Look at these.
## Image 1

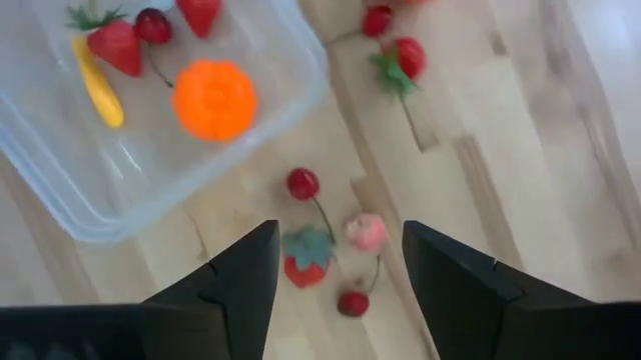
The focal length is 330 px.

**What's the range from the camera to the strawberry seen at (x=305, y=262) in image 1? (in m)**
Approximately 0.215 m.

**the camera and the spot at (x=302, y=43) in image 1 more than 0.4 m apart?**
no

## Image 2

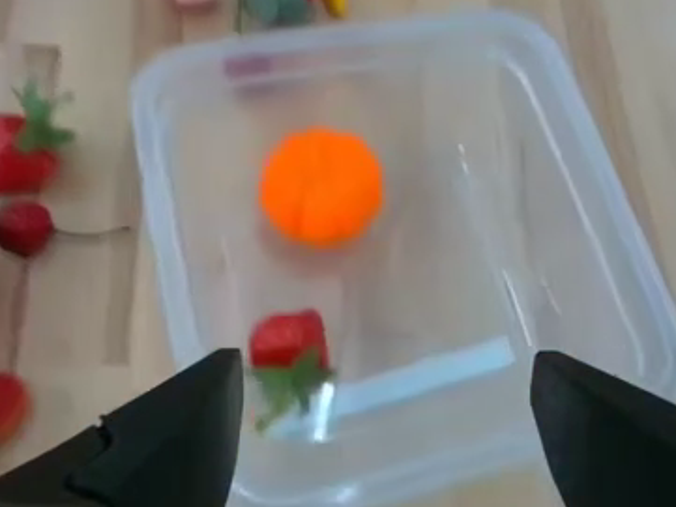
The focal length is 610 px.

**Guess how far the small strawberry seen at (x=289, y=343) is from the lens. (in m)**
It's 0.226 m away.

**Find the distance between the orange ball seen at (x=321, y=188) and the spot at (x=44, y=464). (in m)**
~0.184 m

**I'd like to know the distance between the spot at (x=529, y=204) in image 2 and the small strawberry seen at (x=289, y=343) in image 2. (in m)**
Somewhere around 0.146 m.

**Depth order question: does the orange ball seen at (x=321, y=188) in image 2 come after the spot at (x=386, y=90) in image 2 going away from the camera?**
no

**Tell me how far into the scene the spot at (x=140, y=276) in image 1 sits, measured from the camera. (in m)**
Approximately 0.245 m.

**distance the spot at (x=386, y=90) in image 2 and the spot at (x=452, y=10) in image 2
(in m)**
Somewhere around 0.069 m.

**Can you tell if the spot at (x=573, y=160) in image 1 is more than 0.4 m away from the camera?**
no

